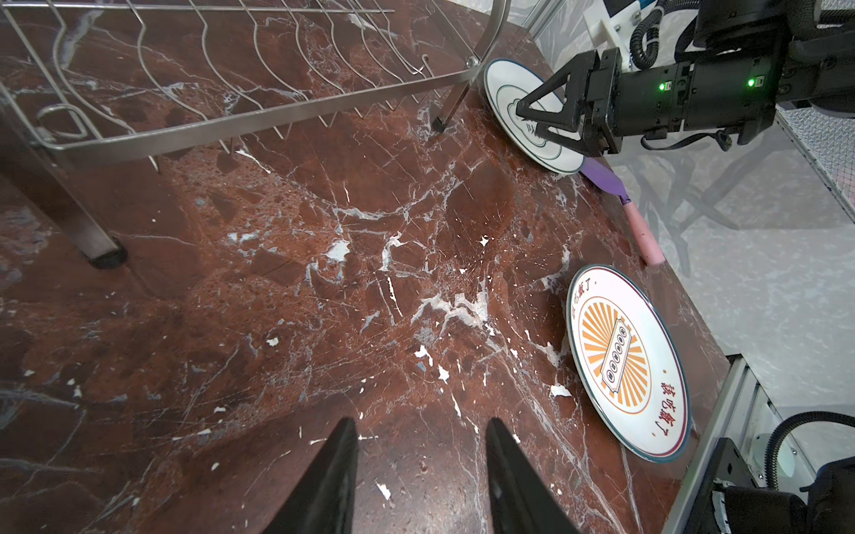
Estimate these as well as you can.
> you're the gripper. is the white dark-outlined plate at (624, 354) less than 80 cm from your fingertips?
Yes.
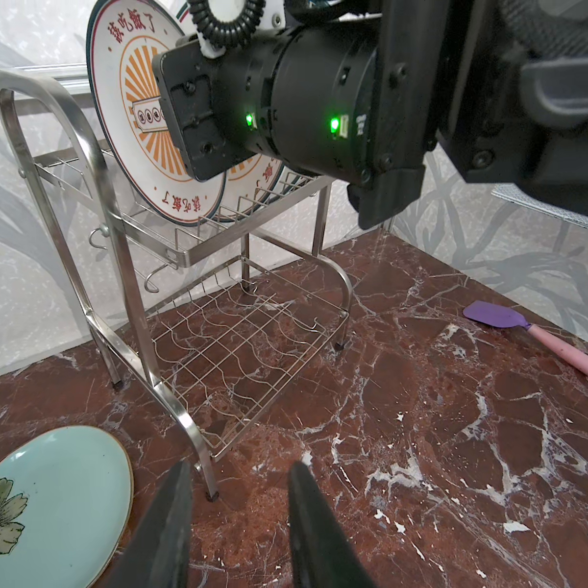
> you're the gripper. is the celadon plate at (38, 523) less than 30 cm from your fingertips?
No.
